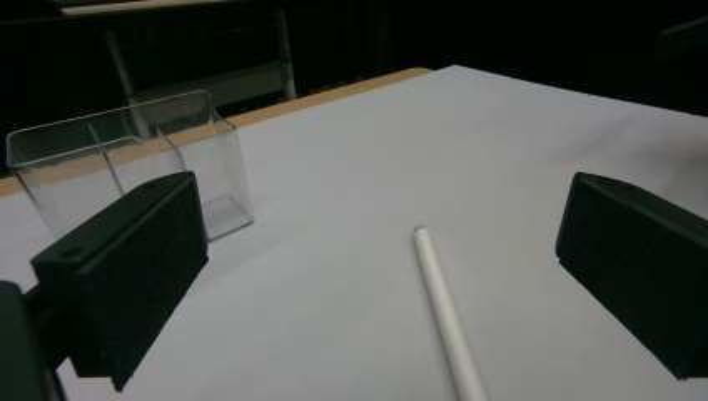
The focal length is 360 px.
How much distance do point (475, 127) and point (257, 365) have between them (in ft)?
1.282

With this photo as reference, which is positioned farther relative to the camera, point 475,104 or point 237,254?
point 475,104

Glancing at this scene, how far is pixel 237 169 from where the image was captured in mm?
283

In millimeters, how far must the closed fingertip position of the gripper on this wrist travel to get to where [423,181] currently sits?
270

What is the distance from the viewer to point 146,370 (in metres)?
0.206

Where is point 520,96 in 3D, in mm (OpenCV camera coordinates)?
(260, -164, 565)

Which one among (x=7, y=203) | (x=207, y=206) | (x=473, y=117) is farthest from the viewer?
(x=473, y=117)

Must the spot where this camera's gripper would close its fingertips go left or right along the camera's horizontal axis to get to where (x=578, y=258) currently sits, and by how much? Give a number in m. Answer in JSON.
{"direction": "right", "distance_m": 0.048}

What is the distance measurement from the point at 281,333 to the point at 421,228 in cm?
13.1

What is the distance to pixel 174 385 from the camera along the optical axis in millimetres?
198

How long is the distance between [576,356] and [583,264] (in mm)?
157

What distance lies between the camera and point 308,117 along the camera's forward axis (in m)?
0.519

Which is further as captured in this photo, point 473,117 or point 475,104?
point 475,104

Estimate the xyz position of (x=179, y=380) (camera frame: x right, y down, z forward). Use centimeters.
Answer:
(-9.7, 10.0, 20.0)

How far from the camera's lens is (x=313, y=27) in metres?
2.487

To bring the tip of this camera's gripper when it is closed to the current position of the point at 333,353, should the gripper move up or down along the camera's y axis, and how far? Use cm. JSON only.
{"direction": "down", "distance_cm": 9.3}

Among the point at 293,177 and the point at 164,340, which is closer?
the point at 164,340

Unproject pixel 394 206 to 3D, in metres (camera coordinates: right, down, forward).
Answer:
(0.037, 0.005, 0.333)

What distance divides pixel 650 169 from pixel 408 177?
247mm

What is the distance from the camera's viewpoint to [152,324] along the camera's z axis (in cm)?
6.9

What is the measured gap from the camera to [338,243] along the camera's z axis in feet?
0.961

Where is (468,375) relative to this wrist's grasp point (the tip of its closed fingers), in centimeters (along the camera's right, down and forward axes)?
(5.4, 9.5, 7.9)

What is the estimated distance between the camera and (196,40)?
1929 millimetres

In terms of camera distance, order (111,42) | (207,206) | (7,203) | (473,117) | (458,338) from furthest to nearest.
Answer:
(111,42)
(473,117)
(7,203)
(207,206)
(458,338)

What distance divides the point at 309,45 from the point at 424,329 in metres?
2.604

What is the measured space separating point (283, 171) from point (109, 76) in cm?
154.0

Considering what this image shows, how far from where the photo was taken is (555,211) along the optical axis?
0.317m
